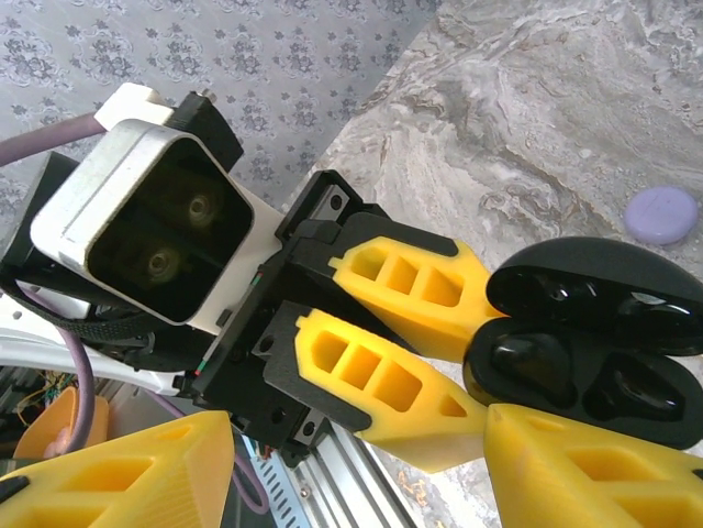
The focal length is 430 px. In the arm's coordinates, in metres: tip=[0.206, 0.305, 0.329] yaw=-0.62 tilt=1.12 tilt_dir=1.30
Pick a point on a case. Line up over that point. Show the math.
Case: at (582, 374)
Where the gripper would land: (397, 437)
Gap right in the image ≈ 0.044 m
Gap up in the image ≈ 0.008 m
Image right, in the arm's axes = (cos(yaw), sin(yaw)) = (cos(-0.62), sin(-0.62)) = (0.814, -0.581)
Image up, in the arm's axes = (-sin(yaw), cos(yaw)) = (0.581, 0.814)
Move = gap right * image right + gap up * image up = 0.044 * (0.814, -0.581) + 0.008 * (0.581, 0.814) = (0.040, -0.019) m
Target = tip + move = (0.206, 0.305) + (0.040, -0.019) = (0.246, 0.286) m
Length of the move = sqrt(0.040^2 + (-0.019)^2) = 0.044 m
Lined up already (within 0.02 m)? 0.044 >= 0.02, so no
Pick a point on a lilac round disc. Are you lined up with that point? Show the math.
Lilac round disc: at (661, 212)
Where the gripper would land: (397, 437)
Gap right in the image ≈ 0.102 m
Gap up in the image ≈ 0.193 m
Image right, in the arm's axes = (cos(yaw), sin(yaw)) = (cos(-0.62), sin(-0.62)) = (0.814, -0.581)
Image up, in the arm's axes = (-sin(yaw), cos(yaw)) = (0.581, 0.814)
Move = gap right * image right + gap up * image up = 0.102 * (0.814, -0.581) + 0.193 * (0.581, 0.814) = (0.195, 0.098) m
Target = tip + move = (0.206, 0.305) + (0.195, 0.098) = (0.401, 0.403) m
Length of the move = sqrt(0.195^2 + 0.098^2) = 0.218 m
Lined up (within 0.02 m)? 0.218 >= 0.02, so no
